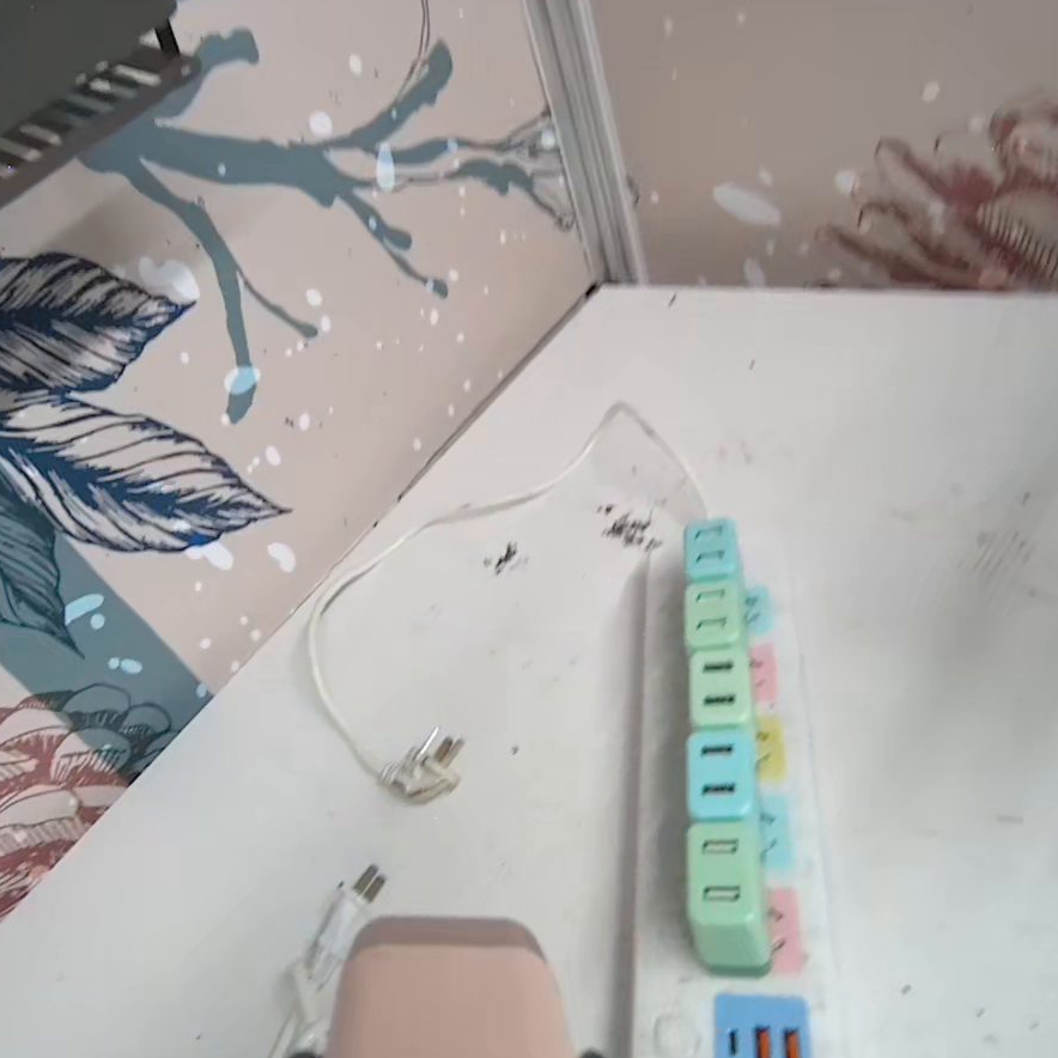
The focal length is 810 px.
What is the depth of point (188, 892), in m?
0.497
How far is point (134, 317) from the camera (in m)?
0.547
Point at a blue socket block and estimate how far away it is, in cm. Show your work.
Position in the image: (764, 1051)
Edge pixels: (715, 1045), (812, 1048)
Size in the image = sqrt((812 - 715)**2 + (1048 - 1045)**2) = 97 px
True size ~ 3.4 cm
Distance = focal length * true size / size in the image = 810 * 3.4 / 97 = 28.4 cm
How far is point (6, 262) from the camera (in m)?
0.487
